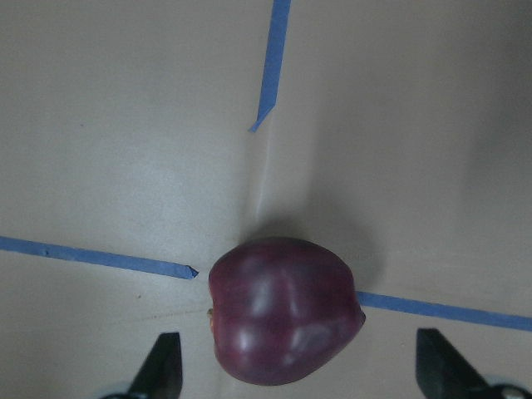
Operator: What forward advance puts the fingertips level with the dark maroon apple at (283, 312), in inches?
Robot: 1.3
